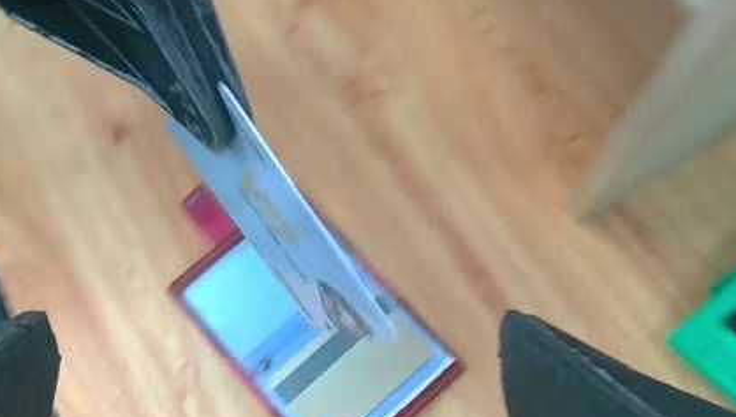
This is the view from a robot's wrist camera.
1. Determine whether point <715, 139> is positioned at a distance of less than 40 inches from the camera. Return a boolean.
True
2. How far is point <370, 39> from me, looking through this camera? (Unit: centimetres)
Its depth is about 53.6 centimetres.
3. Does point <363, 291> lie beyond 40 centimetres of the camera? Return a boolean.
False
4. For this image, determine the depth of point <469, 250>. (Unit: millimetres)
Roughly 480 millimetres.
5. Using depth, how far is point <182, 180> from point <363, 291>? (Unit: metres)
Approximately 0.312 metres.
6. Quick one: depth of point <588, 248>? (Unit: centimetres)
Approximately 48.1 centimetres.
